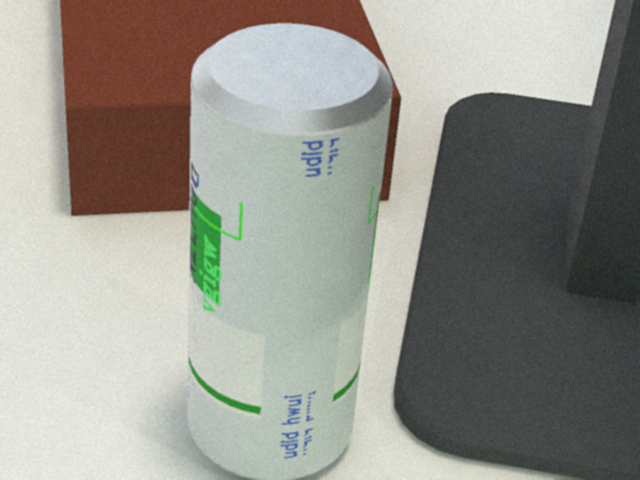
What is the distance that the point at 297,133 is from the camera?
1.083ft

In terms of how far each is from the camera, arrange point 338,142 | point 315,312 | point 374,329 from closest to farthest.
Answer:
point 338,142 → point 315,312 → point 374,329

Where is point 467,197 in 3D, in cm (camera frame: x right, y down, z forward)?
(5.8, -1.7, 52.3)

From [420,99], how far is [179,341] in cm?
19.5

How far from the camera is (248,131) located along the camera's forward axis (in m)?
0.33

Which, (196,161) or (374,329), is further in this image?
(374,329)

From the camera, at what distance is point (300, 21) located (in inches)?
21.50

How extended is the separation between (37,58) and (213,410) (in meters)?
0.27

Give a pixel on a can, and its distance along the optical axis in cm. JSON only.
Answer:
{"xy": [281, 244], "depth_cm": 35.1}

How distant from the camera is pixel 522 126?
56.8 cm

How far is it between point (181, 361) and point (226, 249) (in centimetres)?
10.3

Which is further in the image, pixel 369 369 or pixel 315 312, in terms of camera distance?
pixel 369 369

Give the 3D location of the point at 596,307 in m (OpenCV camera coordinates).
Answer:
(0.098, 0.024, 0.474)

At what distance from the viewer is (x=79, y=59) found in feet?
1.67

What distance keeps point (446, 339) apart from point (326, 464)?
0.228 ft

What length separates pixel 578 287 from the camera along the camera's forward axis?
47.7cm

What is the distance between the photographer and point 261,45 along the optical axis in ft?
1.17

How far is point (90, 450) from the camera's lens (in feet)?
1.36
